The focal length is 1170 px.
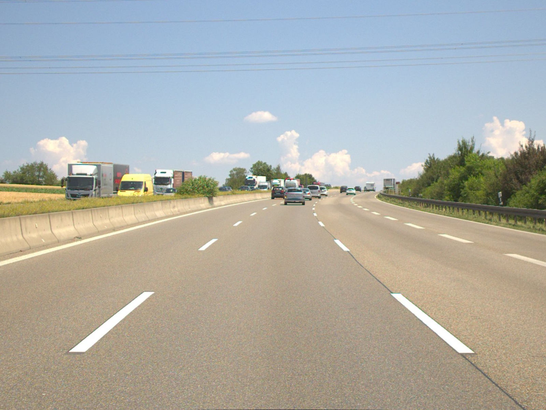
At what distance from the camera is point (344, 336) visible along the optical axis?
487 inches

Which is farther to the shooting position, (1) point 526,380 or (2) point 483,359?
(2) point 483,359

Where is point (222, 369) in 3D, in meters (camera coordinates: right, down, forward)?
(-0.43, 1.39, 9.94)

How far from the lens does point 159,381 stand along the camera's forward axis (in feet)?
30.7

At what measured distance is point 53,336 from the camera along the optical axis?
474 inches

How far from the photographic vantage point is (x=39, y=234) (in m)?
29.1

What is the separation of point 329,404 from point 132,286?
33.0 ft

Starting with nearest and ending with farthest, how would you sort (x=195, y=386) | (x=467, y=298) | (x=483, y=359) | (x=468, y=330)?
(x=195, y=386) < (x=483, y=359) < (x=468, y=330) < (x=467, y=298)

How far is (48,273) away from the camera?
812 inches

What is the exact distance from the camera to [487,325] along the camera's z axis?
1332 centimetres

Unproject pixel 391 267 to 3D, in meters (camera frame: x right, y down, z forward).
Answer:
(2.35, 1.23, 23.08)

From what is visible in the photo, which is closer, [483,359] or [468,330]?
[483,359]

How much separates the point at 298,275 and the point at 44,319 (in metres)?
7.53

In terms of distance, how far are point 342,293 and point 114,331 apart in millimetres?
5410

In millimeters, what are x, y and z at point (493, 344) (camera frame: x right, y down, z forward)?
(2210, 1383, 11675)

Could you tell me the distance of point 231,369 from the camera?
9928mm

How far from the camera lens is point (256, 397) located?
869 centimetres

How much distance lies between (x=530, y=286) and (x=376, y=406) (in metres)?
11.1

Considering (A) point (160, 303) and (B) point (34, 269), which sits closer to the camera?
(A) point (160, 303)

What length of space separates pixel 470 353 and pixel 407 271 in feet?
36.1

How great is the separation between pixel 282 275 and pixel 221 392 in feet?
37.6

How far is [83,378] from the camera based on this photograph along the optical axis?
31.0 ft

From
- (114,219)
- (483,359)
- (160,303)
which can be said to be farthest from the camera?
(114,219)
